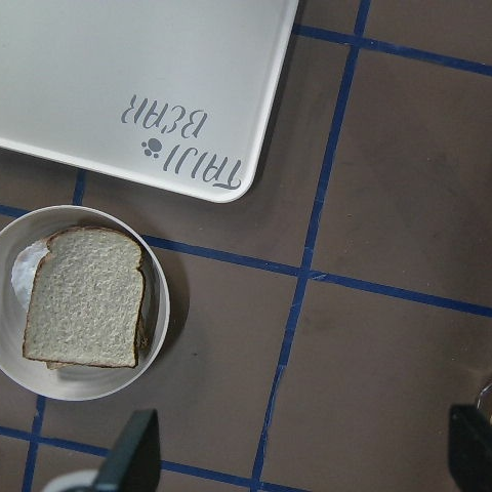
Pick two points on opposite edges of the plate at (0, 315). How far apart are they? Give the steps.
True span ≈ 20.2 cm
Opposite edges: (71, 206), (71, 400)
Apparent span = 400 - 206 = 194 px
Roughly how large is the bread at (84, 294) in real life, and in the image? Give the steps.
True span ≈ 13.4 cm
Opposite edges: (80, 363), (89, 228)
Apparent span = sqrt((89 - 80)^2 + (363 - 228)^2) = 135 px
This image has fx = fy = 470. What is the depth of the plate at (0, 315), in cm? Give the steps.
Distance = focal length * true span / apparent span = 470 * 20.2 / 194 = 48.9 cm
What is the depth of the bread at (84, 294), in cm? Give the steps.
Distance = focal length * true span / apparent span = 470 * 13.4 / 135 = 46.7 cm
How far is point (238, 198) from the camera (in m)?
0.476
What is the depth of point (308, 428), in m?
0.511
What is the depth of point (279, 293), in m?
0.498
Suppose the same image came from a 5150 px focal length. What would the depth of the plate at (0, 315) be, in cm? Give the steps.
Distance = focal length * true span / apparent span = 5150 * 20.2 / 194 = 536.2 cm
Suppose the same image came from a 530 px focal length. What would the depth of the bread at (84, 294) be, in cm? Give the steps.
Distance = focal length * true span / apparent span = 530 * 13.4 / 135 = 52.6 cm
